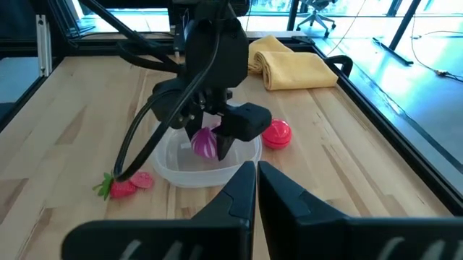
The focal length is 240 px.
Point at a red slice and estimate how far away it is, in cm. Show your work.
Location: (123, 188)
Edges: (110, 190), (136, 188)
Apparent span = √((136 - 110)² + (190 - 188)²) = 26 px
True span ≈ 3.5 cm
Depth = focal length · true span / apparent span = 240 · 3.5 / 26 = 32.3 cm
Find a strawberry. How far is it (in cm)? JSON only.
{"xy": [142, 180], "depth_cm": 35.3}
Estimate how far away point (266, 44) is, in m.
0.70
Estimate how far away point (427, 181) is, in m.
0.39
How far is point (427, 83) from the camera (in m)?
2.60
